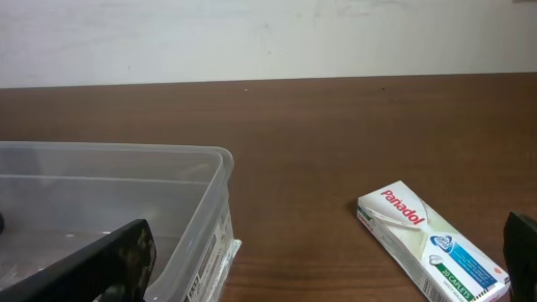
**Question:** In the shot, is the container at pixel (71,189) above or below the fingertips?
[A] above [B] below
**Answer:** A

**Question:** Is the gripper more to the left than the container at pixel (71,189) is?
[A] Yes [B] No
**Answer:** B

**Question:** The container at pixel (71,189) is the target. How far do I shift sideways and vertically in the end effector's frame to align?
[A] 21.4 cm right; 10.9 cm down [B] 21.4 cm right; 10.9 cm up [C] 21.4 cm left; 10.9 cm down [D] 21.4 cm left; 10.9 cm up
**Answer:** C

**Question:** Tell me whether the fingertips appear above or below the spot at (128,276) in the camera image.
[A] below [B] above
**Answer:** B

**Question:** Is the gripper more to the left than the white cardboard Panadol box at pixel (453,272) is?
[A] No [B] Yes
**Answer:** B

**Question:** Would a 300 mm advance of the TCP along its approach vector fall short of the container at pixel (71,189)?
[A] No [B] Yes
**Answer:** A

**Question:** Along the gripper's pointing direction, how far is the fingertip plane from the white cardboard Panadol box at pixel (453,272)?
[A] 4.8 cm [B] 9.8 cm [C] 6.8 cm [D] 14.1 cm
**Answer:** B

